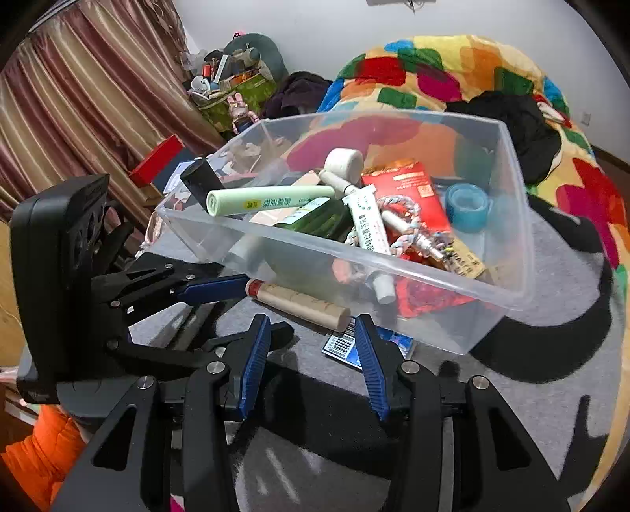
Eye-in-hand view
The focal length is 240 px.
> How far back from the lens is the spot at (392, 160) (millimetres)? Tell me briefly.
207 mm from the camera.
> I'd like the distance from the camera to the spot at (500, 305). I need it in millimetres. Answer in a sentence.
The depth is 58 mm.
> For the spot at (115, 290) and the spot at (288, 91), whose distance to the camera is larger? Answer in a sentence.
It would be the spot at (288, 91).
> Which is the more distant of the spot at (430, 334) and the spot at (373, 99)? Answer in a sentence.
The spot at (373, 99) lies farther out.
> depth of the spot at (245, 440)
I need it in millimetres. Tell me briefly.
Estimated at 114 mm.
